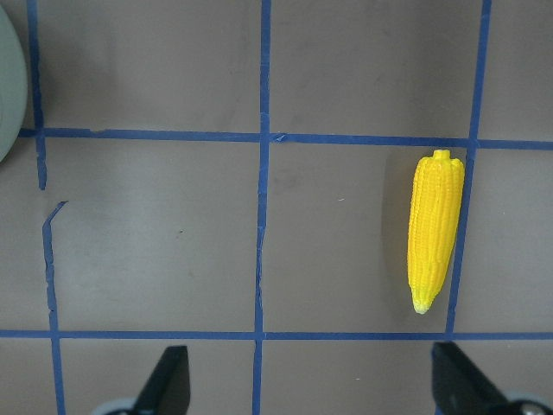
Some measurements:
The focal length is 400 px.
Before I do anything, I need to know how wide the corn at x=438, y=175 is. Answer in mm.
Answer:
47 millimetres
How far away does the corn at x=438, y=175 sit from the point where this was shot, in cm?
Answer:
41.5 centimetres
